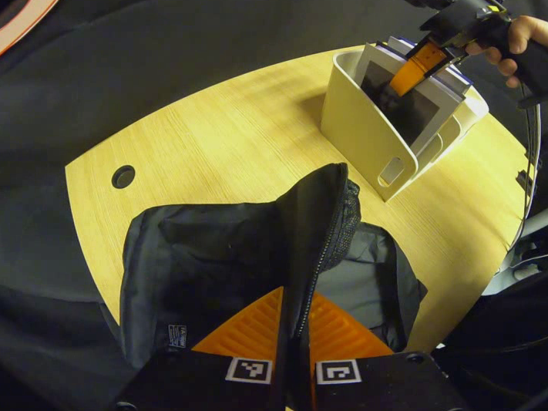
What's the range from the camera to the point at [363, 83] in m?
0.348
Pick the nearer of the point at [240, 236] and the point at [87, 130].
point at [240, 236]
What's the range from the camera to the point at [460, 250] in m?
0.388
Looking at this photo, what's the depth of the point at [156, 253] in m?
0.311
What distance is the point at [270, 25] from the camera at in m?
0.419
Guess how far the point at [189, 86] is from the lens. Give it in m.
0.500
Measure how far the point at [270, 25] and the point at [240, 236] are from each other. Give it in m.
0.519
